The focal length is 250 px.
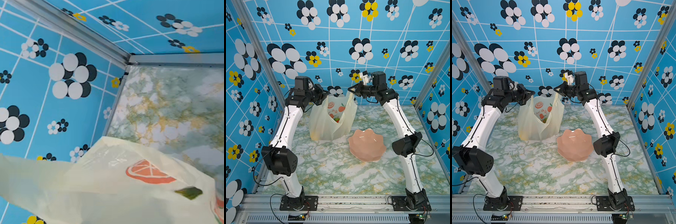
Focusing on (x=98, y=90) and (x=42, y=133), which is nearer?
(x=42, y=133)

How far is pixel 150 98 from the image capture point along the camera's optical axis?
620 millimetres

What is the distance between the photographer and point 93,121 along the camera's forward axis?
782mm

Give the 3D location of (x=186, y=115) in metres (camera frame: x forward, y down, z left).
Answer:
(0.531, 0.005, -0.144)

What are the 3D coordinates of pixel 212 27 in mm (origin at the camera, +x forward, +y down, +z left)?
(470, -141, -172)

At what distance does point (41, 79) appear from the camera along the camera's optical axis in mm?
667

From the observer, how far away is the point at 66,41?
69.1 centimetres

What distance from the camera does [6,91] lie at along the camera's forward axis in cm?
61.9

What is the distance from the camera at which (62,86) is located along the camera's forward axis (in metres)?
0.70

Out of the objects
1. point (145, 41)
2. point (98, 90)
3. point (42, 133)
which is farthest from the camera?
point (98, 90)

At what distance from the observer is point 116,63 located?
2.566 ft

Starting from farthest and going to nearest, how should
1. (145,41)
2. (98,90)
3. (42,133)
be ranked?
1. (98,90)
2. (42,133)
3. (145,41)

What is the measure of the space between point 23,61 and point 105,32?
9.03 inches

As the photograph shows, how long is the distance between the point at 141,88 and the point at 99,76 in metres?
0.17

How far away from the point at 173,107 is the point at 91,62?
295 millimetres

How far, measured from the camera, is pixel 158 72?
0.63m

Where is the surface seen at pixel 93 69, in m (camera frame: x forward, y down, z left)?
(0.753, -0.122, 0.058)

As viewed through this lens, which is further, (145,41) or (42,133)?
(42,133)

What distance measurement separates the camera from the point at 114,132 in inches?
26.92

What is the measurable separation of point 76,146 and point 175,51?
0.37 meters

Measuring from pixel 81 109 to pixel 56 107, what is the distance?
0.08m

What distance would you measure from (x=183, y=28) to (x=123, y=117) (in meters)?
0.26
